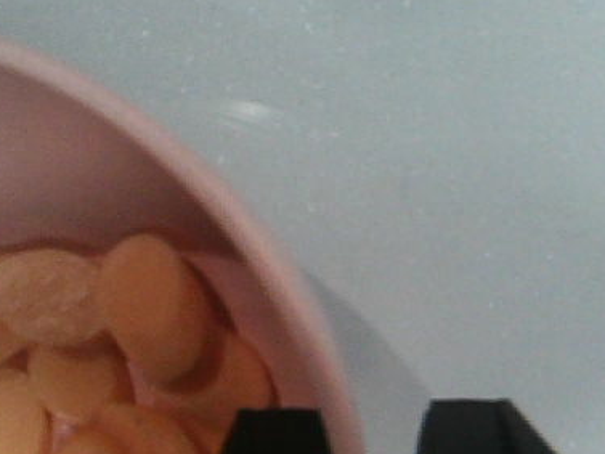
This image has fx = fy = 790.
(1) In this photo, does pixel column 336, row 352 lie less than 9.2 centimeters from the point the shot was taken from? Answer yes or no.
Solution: No
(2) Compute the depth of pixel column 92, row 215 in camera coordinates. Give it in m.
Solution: Approximately 0.147 meters
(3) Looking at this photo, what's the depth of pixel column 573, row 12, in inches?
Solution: Approximately 5.6 inches
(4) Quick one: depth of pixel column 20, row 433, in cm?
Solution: Approximately 15.9 centimeters
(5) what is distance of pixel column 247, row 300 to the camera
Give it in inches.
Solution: Approximately 5.7 inches
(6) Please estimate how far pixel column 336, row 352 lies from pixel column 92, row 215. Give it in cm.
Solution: Approximately 5.2 centimeters
